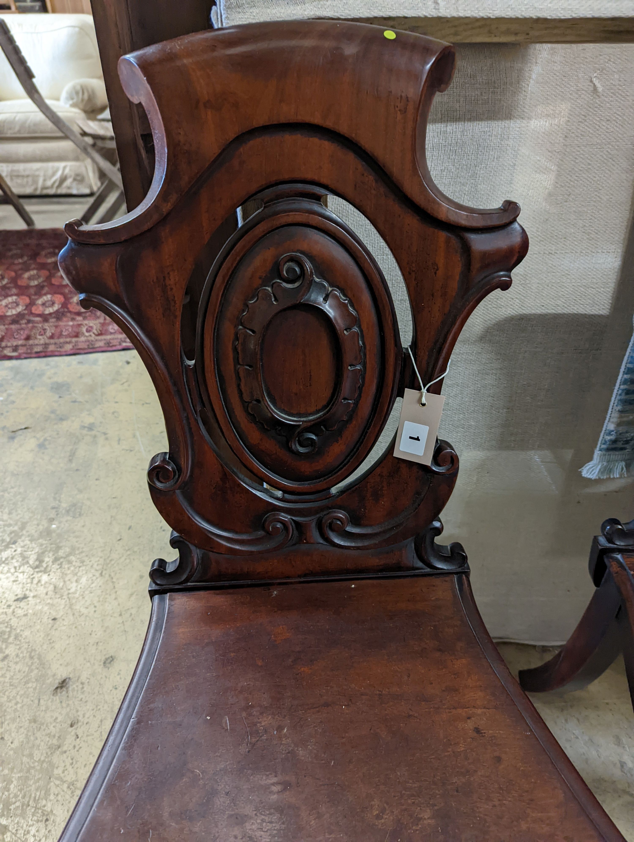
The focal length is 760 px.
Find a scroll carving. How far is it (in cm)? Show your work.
Pixel: (250, 343)
Edges: (295, 254), (302, 455)
Size in the image = sqrt((302 - 295)^2 + (455 - 254)^2) = 201 px
Real size: about 17.2 cm
Distance = focal length * real size / size in the image = 760 * 17.2 / 201 = 65.0 cm
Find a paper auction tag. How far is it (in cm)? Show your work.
Pixel: (418, 427)
Edges: (413, 461), (426, 392)
Size in the image = sqrt((426 - 413)^2 + (461 - 392)^2) = 70 px
Real size: about 6.4 cm
Distance = focal length * real size / size in the image = 760 * 6.4 / 70 = 69.5 cm
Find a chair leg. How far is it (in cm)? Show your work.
Pixel: (582, 646)
Edges: (542, 692), (620, 593)
Size in the image = sqrt((620 - 542)^2 + (692 - 593)^2) = 126 px
Real size: about 13.8 cm
Distance = focal length * real size / size in the image = 760 * 13.8 / 126 = 83.2 cm
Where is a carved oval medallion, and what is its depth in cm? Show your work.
Pixel: (298, 349)
Edges: (293, 203), (301, 491)
Size in the image = sqrt((301 - 293)^2 + (491 - 203)^2) = 288 px
Real size: about 25.0 cm
Distance = focal length * real size / size in the image = 760 * 25.0 / 288 = 66.0 cm
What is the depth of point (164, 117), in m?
0.576
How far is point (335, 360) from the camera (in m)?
0.667
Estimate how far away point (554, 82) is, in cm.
73.1
